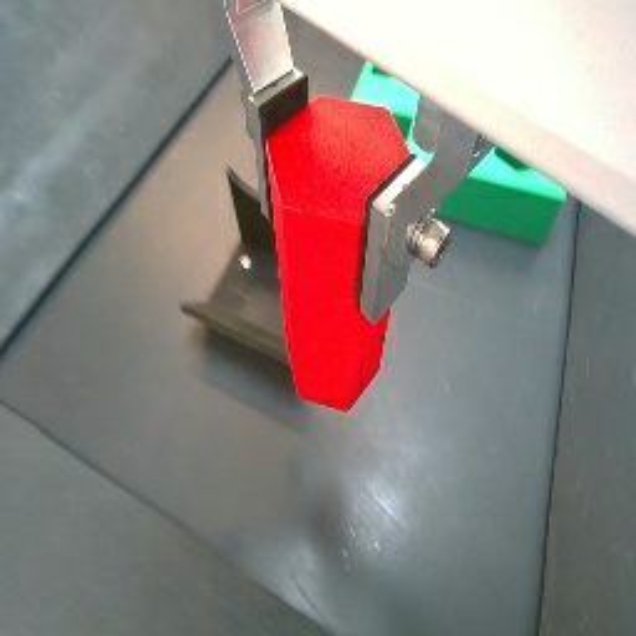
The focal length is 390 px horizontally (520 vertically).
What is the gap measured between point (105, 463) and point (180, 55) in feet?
1.401

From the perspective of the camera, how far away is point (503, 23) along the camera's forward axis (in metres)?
0.063

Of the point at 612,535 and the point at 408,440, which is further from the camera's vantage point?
the point at 408,440

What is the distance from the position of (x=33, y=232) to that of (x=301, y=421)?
329 millimetres

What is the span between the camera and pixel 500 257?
15.71 inches

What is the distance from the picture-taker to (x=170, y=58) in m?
0.532

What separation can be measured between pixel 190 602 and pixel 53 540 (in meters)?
0.097

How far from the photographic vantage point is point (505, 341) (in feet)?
1.168

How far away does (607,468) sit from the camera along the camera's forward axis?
0.879 ft

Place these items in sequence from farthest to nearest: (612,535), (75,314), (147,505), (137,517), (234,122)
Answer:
(234,122), (75,314), (147,505), (137,517), (612,535)

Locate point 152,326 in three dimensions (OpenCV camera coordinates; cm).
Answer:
(-15.9, 0.7, 38.8)

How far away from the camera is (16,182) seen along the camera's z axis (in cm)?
40.8

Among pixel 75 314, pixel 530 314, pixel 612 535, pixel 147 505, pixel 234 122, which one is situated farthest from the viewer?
pixel 234 122

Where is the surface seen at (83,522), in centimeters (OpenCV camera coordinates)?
(-16.1, 10.9, 27.2)

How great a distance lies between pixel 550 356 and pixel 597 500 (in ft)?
0.358

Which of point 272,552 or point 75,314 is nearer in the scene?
point 272,552

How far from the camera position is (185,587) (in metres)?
0.254

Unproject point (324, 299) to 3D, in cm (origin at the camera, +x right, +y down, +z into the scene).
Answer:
(0.5, -0.5, 14.1)

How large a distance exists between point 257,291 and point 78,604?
0.235 meters

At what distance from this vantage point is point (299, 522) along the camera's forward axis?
29.9 cm

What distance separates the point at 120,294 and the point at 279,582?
0.274 meters

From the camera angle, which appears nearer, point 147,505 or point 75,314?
point 147,505

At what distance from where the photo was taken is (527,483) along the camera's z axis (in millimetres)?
301
